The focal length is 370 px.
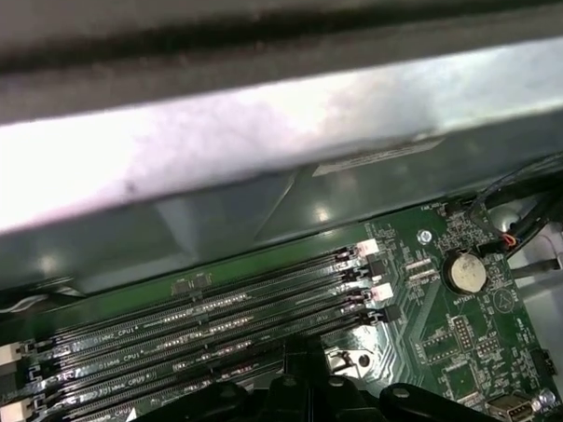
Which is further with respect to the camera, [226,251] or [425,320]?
[425,320]

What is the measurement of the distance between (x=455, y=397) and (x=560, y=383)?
7.7cm

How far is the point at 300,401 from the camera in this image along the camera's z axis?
0.095 meters

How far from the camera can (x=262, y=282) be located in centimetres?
16.9

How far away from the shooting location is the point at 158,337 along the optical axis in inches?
6.14

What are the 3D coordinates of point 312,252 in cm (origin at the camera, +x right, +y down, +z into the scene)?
(1.5, 2.0, 17.6)

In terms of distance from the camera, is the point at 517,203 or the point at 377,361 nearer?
the point at 377,361

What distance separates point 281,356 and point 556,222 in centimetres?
19.5

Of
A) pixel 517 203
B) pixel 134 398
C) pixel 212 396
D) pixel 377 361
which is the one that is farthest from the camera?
pixel 517 203

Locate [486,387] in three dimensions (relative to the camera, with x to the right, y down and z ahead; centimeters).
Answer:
(10.1, 8.7, 18.0)

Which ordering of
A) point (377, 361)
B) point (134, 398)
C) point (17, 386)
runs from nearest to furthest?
point (17, 386) < point (134, 398) < point (377, 361)

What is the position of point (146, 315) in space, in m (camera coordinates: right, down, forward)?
(-0.057, 0.045, 0.157)

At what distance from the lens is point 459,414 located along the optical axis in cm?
9.0

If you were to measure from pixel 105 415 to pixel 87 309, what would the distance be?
43 mm

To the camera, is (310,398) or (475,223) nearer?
(310,398)

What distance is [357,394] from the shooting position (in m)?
0.103

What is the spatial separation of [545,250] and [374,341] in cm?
13.5

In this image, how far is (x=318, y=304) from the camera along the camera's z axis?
0.171m

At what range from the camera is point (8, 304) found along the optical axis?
0.127 meters

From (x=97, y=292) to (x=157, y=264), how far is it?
4.7cm

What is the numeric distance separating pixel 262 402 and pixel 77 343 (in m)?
0.093

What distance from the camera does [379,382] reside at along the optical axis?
0.559 feet

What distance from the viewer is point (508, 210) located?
0.224 metres
